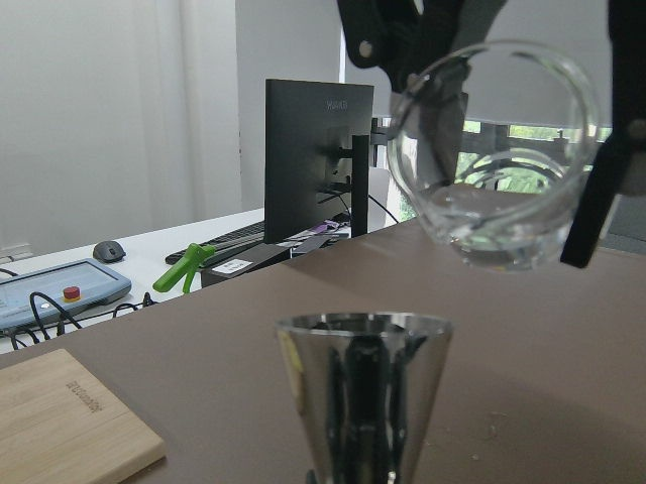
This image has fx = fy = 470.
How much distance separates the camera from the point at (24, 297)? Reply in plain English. Somewhere near 93 cm.
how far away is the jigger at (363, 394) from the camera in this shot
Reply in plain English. 13 cm from the camera.
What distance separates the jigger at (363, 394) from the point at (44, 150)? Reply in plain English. Looks like 266 cm.
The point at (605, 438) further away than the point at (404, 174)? yes
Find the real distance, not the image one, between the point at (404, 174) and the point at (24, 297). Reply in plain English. Straight line: 102 cm.
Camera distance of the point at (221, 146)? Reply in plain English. Estimated at 244 cm.
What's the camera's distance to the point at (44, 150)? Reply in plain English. Somewhere near 233 cm.
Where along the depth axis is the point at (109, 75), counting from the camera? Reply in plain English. The point at (109, 75) sits about 249 cm away.
